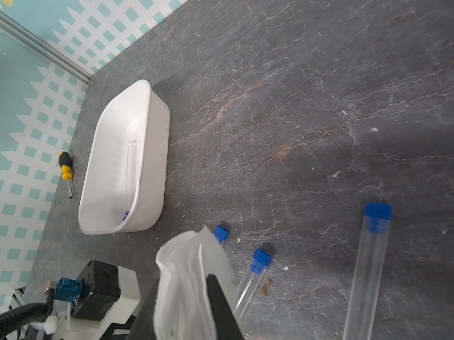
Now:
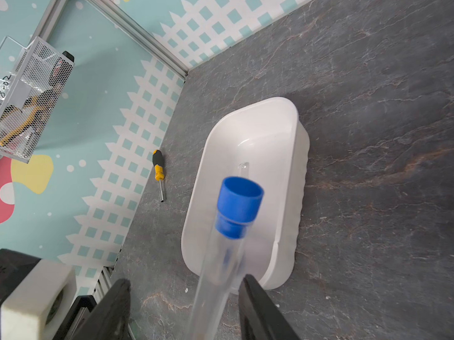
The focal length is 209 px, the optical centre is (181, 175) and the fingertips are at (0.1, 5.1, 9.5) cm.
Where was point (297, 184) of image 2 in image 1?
[158, 142]
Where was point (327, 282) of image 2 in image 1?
[182, 206]
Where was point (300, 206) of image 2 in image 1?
[165, 160]
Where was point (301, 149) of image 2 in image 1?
[159, 116]
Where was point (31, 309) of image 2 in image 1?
out of view
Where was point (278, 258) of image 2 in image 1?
[140, 192]
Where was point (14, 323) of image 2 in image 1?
out of view
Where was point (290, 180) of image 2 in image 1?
[148, 136]
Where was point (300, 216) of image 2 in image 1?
[165, 167]
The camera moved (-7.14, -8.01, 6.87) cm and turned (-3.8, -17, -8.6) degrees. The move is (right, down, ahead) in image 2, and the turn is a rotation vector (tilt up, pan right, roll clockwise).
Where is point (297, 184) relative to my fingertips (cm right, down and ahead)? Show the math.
Same point in image 1: (158, 142)
Lens distortion: small
Corrected for the turn = (158, 142) rotated by (3.8, 17, 8.6) degrees = (227, 129)
Disparity in x = 227 − 297 = -70 px
Pixels from centre = 227 − 181 = 46 px
Depth = (focal length × move right − pixels from centre × move ahead) / disparity = (209 × (-7.14) − 46 × 6.87) / (-70) = (-1492.26 − 316.02) / (-70) = -1808.28 / (-70) = 25.8 cm
Right of the camera = (x − centre x) × depth / focal length = (297 − 181) × 25.8 / 209 = 14.3 cm
Down from the camera = (y − centre y) × depth / focal length = (184 − 175) × 25.8 / 209 = 1.1 cm
From the fingertips = (right, down, depth) − fingertips = (14.3, 1.1, 25.8) − (0.1, 5.1, 9.5) = (14.2, -4.0, 16.3) cm
Between the fingers? no
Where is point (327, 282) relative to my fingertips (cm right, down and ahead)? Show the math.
Same point in image 1: (182, 206)
Lens distortion: small
Corrected for the turn = (182, 206) rotated by (3.8, 17, 8.6) degrees = (242, 198)
Disparity in x = 242 − 327 = -85 px
Pixels from centre = 242 − 181 = 61 px
Depth = (focal length × move right − pixels from centre × move ahead) / disparity = (209 × (-7.14) − 61 × 6.87) / (-85) = (-1492.26 − 419.07) / (-85) = -1911.33 / (-85) = 22.5 cm
Right of the camera ≈ 15.7 cm
Down from the camera ≈ 10.8 cm
From the fingertips = (right, down, depth) − fingertips = (15.7, 10.8, 22.5) − (0.1, 5.1, 9.5) = (15.6, 5.7, 13.0) cm
Between the fingers? no
